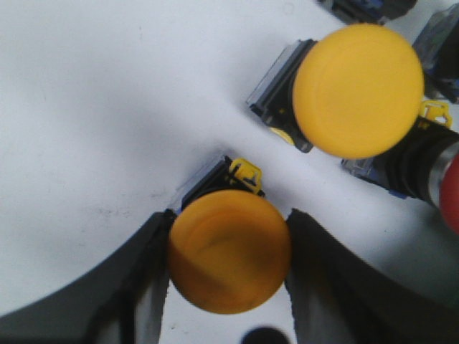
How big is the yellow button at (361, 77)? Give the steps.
Physical size ≈ 3.8 cm
Edge pixels: (339, 156), (376, 25)
Apparent size = √((376 − 339)² + (156 − 25)²) = 136 px
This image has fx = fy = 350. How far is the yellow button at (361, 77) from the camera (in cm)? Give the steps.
Distance = focal length × physical size / apparent size = 350 × 3.8 / 136 = 9.8 cm
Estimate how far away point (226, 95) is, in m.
0.170
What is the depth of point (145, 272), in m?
0.090
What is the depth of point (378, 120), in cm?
10.3
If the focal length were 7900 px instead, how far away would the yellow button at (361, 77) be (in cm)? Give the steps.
Distance = focal length × physical size / apparent size = 7900 × 3.8 / 136 = 220.7 cm
